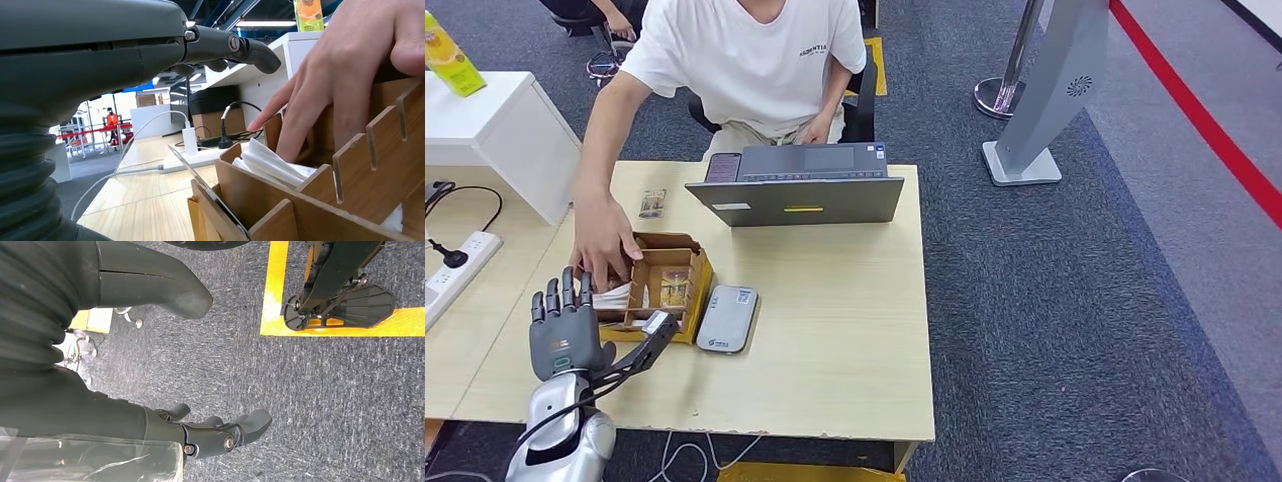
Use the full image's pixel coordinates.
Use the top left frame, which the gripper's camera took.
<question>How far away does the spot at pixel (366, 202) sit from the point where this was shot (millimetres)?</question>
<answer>approx. 102 millimetres</answer>
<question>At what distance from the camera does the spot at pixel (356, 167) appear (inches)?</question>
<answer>approx. 3.9 inches</answer>
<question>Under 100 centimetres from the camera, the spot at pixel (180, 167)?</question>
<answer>yes</answer>
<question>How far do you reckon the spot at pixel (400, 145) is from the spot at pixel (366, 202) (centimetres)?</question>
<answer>approx. 3.6 centimetres</answer>
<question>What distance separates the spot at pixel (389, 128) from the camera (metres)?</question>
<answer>approx. 0.106 metres</answer>
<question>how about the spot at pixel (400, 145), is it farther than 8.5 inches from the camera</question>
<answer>no</answer>
